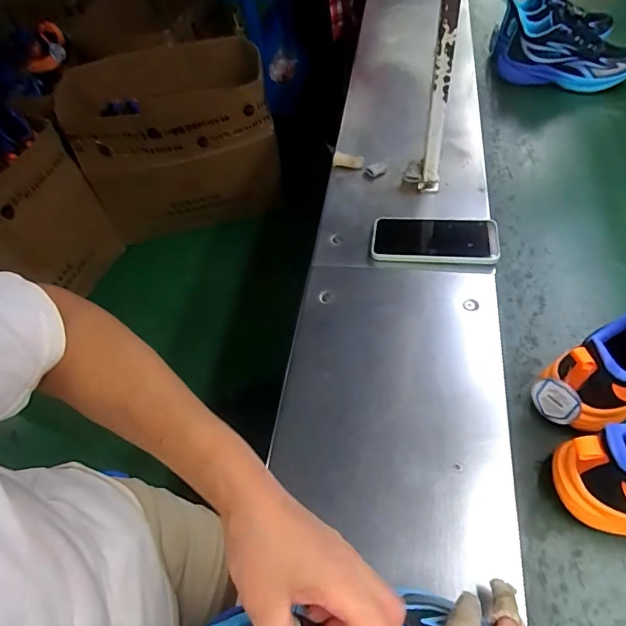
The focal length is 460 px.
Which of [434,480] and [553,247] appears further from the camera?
[553,247]

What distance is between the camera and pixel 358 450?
46.5cm

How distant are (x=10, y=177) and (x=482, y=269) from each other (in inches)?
50.70

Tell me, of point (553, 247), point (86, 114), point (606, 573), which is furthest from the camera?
point (86, 114)

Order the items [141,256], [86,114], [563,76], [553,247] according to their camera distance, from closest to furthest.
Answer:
[553,247] → [563,76] → [86,114] → [141,256]

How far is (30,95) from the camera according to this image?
141.0cm

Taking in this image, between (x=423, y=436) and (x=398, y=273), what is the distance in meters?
0.219

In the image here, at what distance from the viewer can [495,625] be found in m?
0.321

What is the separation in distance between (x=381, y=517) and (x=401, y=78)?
773 mm

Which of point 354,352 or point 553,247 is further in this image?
point 553,247

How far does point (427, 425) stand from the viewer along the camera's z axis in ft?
1.553

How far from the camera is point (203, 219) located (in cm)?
169.0

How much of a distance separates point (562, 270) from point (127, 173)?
1.322 m

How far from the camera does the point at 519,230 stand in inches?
25.52

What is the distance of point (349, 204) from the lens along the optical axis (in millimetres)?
695

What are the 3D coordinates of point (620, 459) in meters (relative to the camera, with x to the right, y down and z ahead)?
(0.236, 0.112, 0.351)

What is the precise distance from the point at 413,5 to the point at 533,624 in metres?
1.243

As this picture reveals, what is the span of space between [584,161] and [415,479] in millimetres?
589

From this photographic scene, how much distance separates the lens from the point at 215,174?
1.532 meters

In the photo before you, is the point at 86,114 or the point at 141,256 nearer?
the point at 86,114

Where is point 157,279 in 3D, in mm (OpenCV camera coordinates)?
(-475, -101, 1423)

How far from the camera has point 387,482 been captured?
440 mm

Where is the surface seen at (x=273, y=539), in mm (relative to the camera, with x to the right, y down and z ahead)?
(-22, 128, 260)
